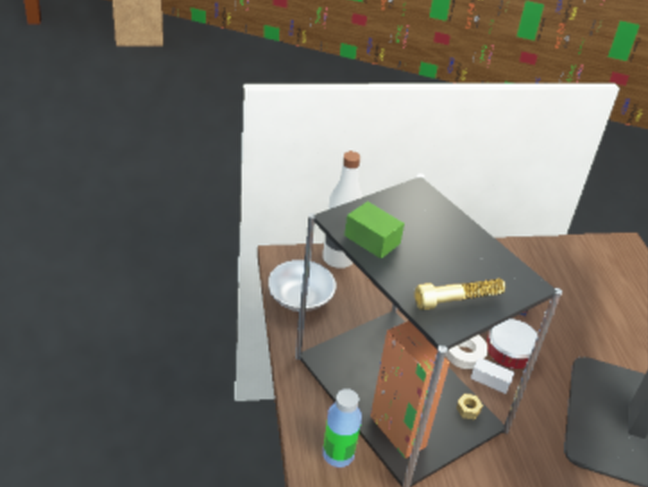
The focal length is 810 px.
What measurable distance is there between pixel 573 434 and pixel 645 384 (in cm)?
13.0

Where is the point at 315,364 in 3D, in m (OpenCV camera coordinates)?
(-0.013, 0.192, 1.299)

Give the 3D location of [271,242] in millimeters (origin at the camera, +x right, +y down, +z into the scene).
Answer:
(-121, -3, 1847)

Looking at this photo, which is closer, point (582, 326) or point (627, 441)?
point (627, 441)

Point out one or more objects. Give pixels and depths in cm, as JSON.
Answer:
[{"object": "can", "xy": [511, 344], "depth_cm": 133.3}, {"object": "bowl", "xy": [290, 283], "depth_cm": 143.7}, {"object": "block", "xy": [493, 375], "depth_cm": 129.0}]

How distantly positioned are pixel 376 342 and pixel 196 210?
157.7 cm

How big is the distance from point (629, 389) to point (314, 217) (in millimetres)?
606

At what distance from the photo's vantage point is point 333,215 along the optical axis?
1.124 metres

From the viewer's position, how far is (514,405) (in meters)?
1.198

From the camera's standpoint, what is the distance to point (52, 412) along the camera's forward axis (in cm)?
213.3

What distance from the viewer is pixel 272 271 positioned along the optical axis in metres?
1.415

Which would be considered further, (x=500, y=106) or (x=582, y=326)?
(x=500, y=106)

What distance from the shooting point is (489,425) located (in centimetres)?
124.0

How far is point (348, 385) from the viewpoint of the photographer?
1272 mm

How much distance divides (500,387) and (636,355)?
26.9 centimetres

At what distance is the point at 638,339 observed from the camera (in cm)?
141.7

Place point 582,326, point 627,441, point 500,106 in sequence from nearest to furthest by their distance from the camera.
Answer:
point 627,441 → point 582,326 → point 500,106

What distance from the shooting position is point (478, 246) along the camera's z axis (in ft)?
3.616
